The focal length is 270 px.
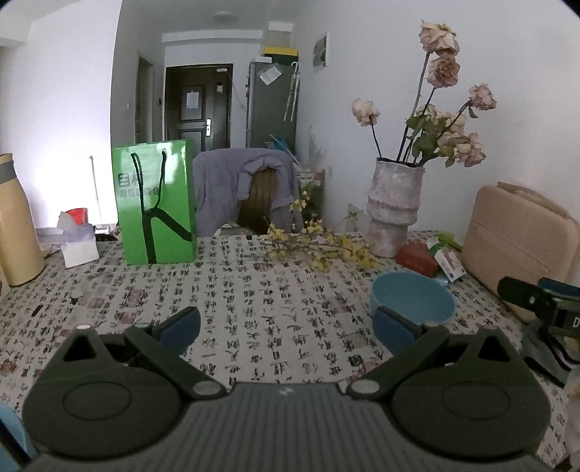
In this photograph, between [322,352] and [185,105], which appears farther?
[185,105]

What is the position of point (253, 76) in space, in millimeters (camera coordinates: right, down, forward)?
(-390, -1909, 2698)

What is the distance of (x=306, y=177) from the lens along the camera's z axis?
214.2 cm

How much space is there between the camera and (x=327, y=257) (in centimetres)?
67.5

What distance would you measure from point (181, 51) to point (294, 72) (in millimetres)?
2556

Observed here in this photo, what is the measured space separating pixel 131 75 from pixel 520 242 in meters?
3.742

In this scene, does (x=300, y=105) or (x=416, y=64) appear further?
(x=300, y=105)

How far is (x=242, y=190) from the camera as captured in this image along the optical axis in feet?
4.064

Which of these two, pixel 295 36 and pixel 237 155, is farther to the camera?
pixel 295 36

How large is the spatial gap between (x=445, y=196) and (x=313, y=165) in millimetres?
1695

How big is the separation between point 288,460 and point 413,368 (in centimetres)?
4.6

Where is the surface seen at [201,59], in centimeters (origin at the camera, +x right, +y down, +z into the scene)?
(-152.4, -321.6, 382.4)

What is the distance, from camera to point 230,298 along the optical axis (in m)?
0.500

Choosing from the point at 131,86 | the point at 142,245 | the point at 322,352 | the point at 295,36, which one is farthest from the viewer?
the point at 295,36

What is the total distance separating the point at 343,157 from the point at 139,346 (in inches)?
75.07

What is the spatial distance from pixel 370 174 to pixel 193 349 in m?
1.382

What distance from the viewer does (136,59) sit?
248.3 centimetres

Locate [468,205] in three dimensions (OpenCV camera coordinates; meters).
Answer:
(0.624, -0.125, 0.778)

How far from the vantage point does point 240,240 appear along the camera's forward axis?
734 mm

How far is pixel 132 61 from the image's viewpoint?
236.7 cm

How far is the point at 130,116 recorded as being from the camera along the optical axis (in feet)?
8.824

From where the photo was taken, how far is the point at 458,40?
64.3 cm

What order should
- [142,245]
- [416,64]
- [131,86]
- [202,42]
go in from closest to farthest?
[142,245], [416,64], [131,86], [202,42]
